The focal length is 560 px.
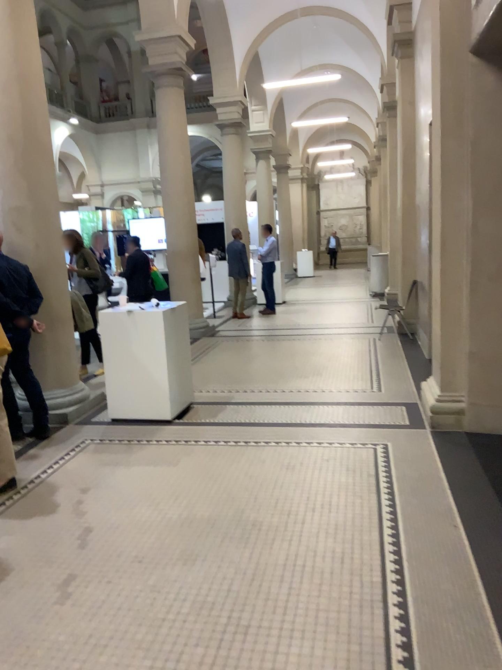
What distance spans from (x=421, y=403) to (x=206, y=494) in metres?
2.22

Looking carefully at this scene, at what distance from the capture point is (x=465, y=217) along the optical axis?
4.02 meters

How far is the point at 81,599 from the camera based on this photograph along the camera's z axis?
247cm

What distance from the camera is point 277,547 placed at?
279 cm

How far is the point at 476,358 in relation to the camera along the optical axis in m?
4.11

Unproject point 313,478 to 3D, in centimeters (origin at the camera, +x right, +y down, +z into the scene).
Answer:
(39, 93, 356)

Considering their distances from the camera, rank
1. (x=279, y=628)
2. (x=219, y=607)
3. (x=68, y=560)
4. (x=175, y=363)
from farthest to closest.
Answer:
(x=175, y=363)
(x=68, y=560)
(x=219, y=607)
(x=279, y=628)

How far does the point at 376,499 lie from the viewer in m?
3.23

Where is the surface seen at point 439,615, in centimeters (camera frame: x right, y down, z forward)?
(75, 113, 224)

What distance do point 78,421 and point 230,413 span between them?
1.36 meters

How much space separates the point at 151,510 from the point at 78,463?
1.06 m

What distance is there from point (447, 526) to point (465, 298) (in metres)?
1.83

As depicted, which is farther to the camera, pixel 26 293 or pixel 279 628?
pixel 26 293

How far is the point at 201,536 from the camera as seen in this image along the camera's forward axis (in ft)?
9.63

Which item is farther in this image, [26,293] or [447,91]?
[26,293]

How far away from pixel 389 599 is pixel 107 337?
131 inches

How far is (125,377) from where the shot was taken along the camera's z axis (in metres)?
4.89

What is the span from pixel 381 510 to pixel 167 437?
2.01 m

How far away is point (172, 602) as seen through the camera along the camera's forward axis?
2408 millimetres

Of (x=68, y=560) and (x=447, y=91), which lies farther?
(x=447, y=91)

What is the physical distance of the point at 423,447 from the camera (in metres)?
3.93

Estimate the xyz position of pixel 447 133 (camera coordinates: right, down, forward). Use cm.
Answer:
(140, -143, 400)

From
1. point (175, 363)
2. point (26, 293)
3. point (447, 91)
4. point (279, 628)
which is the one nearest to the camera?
point (279, 628)
